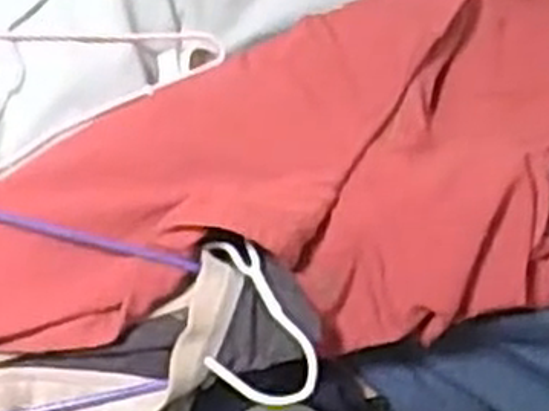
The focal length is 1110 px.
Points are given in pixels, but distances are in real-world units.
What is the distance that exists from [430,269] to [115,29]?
0.810 feet

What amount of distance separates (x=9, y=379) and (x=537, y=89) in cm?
38.3

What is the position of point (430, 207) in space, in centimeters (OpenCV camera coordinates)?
(9.0, 0.1, 64.1)

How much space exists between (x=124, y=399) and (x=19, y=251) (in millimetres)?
103

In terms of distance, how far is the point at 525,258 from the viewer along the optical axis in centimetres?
64.4

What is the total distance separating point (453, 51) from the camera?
2.423 feet

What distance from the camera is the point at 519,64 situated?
0.75 meters

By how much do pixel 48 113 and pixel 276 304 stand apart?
0.611ft

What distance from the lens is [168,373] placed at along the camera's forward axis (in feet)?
2.03

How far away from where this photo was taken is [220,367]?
60.5 centimetres

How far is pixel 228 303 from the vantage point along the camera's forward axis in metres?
0.62

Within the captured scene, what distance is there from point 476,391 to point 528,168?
152 millimetres

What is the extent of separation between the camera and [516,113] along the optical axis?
0.72 m

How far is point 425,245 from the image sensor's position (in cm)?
63.4

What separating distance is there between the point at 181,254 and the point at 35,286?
8.3 cm

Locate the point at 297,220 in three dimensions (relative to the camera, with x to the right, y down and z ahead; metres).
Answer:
(0.013, 0.009, 0.631)

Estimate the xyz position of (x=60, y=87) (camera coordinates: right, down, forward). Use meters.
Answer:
(-0.130, -0.071, 0.683)

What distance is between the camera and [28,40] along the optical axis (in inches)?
26.99
